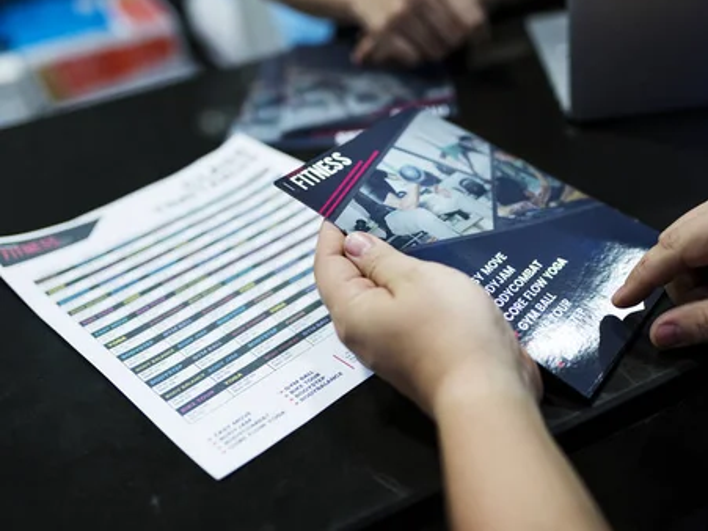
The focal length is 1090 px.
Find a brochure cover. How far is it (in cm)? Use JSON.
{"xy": [489, 234], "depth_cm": 59.3}
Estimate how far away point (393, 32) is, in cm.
81.7
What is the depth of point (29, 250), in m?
0.648
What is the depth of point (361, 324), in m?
0.520
